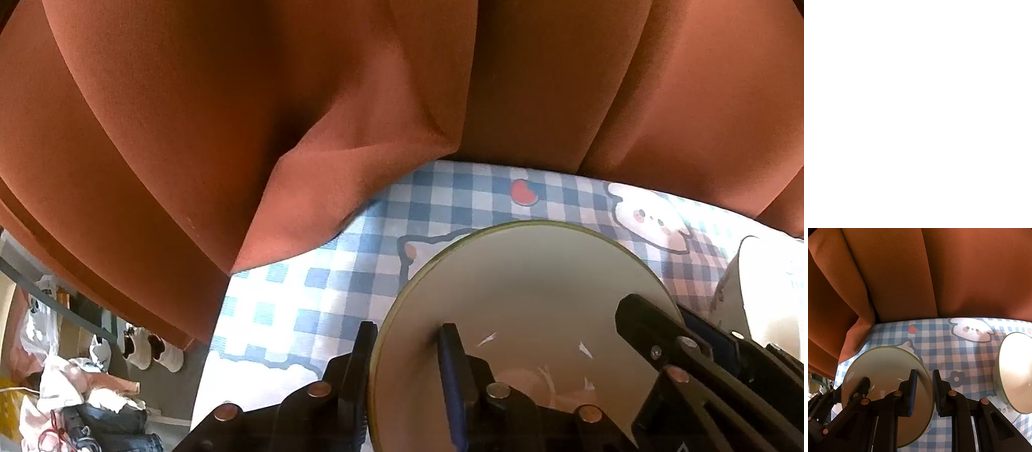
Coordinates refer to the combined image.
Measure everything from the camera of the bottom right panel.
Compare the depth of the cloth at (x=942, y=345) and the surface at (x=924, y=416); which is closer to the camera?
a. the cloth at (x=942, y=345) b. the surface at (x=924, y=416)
b. the surface at (x=924, y=416)
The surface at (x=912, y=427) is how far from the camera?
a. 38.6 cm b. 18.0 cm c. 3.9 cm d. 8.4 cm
d. 8.4 cm
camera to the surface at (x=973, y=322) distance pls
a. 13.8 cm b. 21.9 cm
b. 21.9 cm
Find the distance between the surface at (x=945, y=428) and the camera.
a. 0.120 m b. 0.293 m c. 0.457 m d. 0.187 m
a. 0.120 m
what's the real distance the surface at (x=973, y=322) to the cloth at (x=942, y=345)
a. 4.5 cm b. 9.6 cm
b. 9.6 cm
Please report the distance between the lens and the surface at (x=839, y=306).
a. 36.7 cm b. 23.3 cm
b. 23.3 cm
